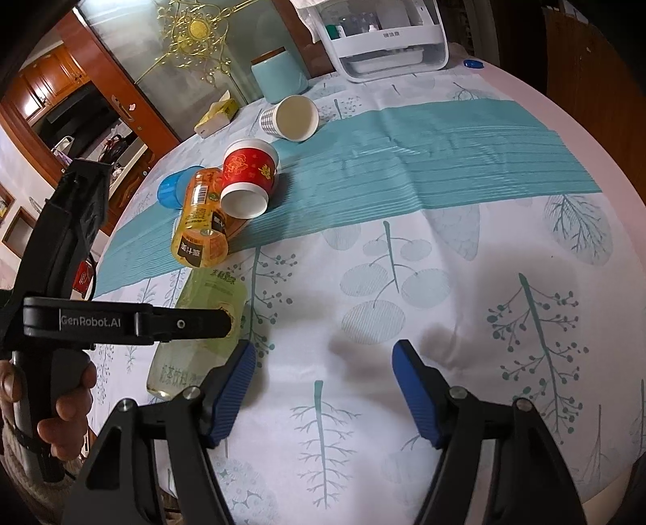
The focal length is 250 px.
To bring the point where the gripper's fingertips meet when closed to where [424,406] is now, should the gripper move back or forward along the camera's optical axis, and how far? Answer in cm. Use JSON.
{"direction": "back", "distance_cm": 5.1}

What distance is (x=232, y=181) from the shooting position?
0.759ft

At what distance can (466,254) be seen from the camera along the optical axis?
16.5cm

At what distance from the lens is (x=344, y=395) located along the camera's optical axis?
5.90 inches

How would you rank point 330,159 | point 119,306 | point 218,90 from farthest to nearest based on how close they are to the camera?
point 218,90 → point 330,159 → point 119,306

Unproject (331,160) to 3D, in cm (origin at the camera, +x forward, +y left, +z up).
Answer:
(27.7, -0.9, 14.3)

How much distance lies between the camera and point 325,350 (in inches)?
6.70

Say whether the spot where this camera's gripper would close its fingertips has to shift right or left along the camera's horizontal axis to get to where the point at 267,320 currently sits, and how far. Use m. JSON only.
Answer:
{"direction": "left", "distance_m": 0.048}

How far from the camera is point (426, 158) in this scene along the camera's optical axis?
226 mm

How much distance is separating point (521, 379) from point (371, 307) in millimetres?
120

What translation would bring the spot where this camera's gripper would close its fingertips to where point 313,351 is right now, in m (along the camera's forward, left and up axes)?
(0.043, 0.009, -0.017)

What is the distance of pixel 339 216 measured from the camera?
22.7 centimetres

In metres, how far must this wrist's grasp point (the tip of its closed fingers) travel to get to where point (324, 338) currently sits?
0.046

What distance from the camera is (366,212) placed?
0.715 feet

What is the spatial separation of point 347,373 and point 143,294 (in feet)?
1.047

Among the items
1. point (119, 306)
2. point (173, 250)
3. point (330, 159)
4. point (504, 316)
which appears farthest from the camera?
point (330, 159)

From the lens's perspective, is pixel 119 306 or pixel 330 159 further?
pixel 330 159

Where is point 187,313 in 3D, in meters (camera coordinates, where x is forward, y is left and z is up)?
(0.128, 0.079, -0.021)

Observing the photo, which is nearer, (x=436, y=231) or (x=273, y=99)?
(x=436, y=231)

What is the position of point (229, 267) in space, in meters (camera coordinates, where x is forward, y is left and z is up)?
(0.248, 0.100, 0.012)

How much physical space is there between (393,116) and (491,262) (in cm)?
25.7

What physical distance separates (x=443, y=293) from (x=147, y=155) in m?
2.044

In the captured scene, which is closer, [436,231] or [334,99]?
[436,231]

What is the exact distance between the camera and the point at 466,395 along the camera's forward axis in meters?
0.072

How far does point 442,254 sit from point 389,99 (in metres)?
0.315

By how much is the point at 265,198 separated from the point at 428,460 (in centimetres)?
26.9

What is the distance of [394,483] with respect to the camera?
0.109 meters
